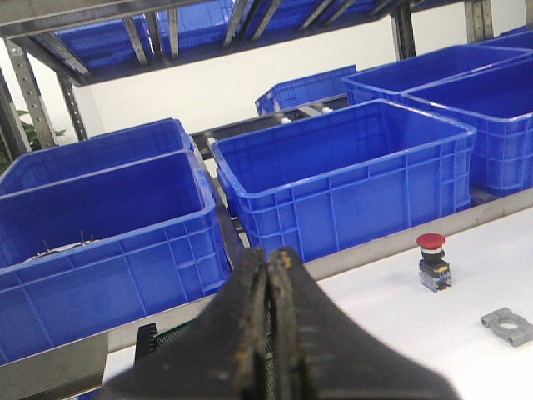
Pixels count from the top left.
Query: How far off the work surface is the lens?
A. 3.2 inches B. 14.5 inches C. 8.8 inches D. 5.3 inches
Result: B
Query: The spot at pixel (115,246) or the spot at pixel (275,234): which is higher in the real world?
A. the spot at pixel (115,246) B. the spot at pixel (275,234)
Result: A
